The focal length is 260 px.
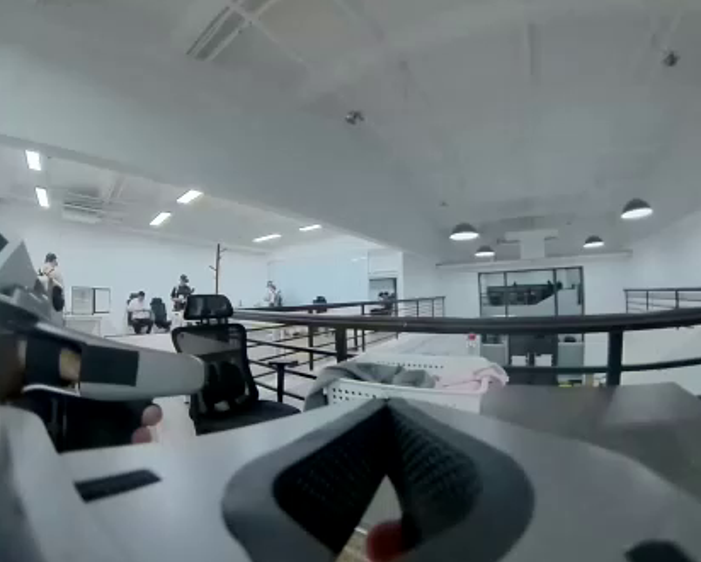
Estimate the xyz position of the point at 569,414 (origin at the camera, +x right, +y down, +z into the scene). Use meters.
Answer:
(0.642, 0.419, 0.561)

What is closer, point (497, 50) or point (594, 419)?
point (594, 419)

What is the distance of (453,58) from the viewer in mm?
2134

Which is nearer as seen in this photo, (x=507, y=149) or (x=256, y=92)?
(x=256, y=92)

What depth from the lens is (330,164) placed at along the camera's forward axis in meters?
3.46

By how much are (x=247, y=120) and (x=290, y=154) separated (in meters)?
0.65

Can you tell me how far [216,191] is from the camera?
2.42 meters

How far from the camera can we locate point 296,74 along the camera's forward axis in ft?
7.99

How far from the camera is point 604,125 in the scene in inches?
89.38

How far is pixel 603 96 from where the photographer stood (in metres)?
1.89

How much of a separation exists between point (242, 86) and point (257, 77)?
247 mm

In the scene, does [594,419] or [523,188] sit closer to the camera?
[594,419]

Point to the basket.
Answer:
(397, 385)

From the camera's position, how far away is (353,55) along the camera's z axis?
2.20m

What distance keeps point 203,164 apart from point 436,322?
2529 mm

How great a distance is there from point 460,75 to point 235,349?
3611mm

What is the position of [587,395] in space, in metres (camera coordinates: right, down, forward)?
(0.811, 0.421, 0.632)

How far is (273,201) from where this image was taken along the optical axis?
292.8 centimetres
